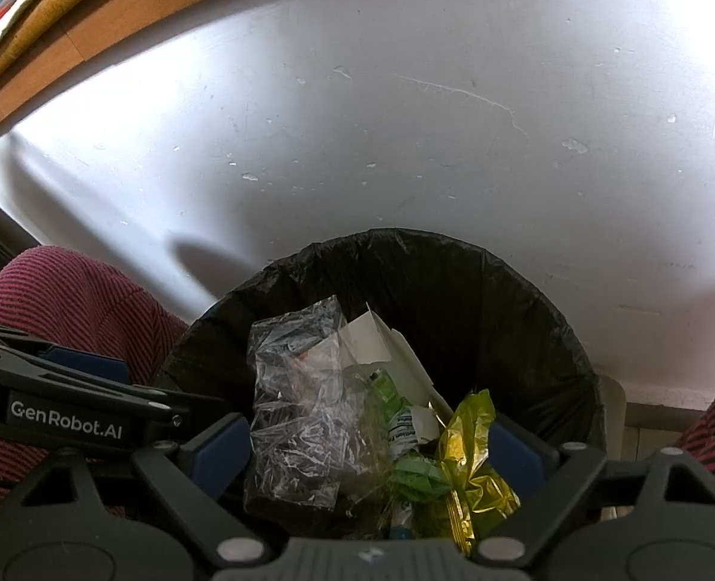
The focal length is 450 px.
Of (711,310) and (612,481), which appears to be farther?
(711,310)

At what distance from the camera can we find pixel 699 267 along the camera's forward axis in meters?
0.23

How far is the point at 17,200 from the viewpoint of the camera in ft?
1.71

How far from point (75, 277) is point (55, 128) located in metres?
0.17

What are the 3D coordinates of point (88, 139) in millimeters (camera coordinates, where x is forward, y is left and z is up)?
(344, 249, 143)

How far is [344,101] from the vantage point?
241 mm

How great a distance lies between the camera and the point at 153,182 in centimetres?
37.6

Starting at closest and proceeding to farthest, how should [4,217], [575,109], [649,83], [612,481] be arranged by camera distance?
[612,481], [649,83], [575,109], [4,217]

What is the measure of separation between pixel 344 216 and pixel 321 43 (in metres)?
0.14

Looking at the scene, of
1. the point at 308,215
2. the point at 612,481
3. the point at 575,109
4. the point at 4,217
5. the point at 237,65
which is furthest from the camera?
the point at 4,217

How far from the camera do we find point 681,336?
29.9 cm

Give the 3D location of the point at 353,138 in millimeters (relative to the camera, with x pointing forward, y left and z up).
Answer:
(264, 3, 93)

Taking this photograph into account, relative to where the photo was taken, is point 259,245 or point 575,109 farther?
point 259,245

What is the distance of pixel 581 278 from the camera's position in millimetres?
295

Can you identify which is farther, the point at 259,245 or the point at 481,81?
the point at 259,245

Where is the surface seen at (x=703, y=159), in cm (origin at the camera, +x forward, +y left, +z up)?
(17.7, -18.1, 7.3)

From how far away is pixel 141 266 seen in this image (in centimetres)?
55.9

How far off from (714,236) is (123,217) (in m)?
0.55

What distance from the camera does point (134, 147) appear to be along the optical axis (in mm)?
338

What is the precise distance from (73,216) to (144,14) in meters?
0.41

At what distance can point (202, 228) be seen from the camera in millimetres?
419

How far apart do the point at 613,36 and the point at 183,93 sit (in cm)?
26.0

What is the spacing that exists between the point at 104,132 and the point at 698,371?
0.58 metres
